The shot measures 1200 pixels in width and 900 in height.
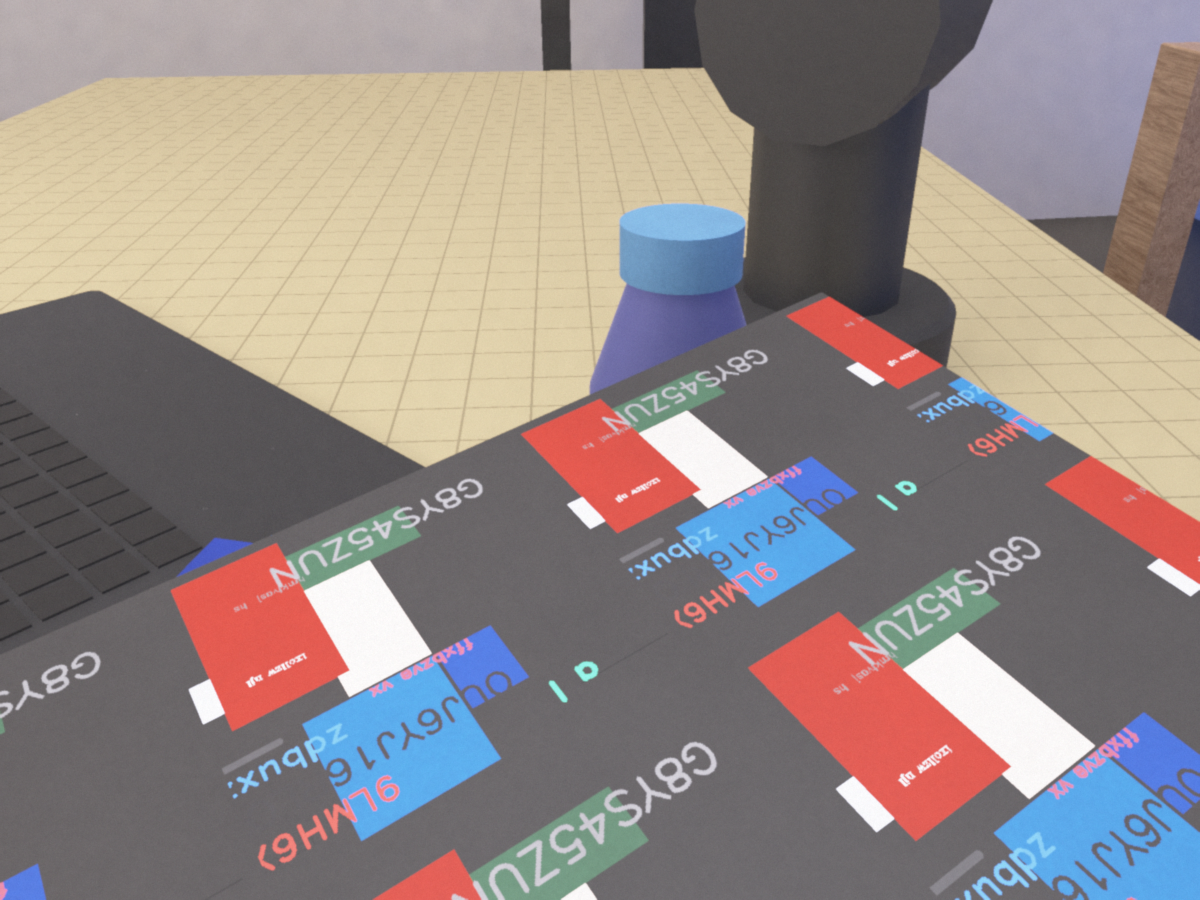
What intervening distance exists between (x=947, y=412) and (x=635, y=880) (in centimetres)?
9.4

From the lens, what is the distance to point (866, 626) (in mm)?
130

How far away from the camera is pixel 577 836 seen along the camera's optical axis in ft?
0.361

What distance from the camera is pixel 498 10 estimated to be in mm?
2957

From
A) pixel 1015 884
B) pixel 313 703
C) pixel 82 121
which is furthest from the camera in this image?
pixel 82 121

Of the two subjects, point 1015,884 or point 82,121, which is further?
point 82,121

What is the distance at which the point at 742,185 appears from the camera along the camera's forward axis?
2.642 ft

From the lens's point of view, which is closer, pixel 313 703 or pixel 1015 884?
pixel 1015 884

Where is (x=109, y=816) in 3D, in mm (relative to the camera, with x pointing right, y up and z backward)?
(-57, -42, -114)

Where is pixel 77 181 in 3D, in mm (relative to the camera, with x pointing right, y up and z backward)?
(-443, 228, -837)

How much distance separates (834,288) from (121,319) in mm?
374

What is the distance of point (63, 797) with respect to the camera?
0.117 metres

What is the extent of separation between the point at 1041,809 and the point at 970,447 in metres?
0.062

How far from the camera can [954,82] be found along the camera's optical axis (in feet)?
10.611

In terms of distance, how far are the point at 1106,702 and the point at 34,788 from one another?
0.424 feet

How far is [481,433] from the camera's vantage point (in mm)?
442

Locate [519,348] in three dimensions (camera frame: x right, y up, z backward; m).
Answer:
(-0.043, 0.054, -0.523)

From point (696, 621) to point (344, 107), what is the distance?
1105 millimetres

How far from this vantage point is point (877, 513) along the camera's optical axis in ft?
0.478

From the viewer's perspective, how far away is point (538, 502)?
0.495 ft

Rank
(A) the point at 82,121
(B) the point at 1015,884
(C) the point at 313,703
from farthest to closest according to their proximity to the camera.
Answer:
(A) the point at 82,121 → (C) the point at 313,703 → (B) the point at 1015,884

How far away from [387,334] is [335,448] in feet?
0.489
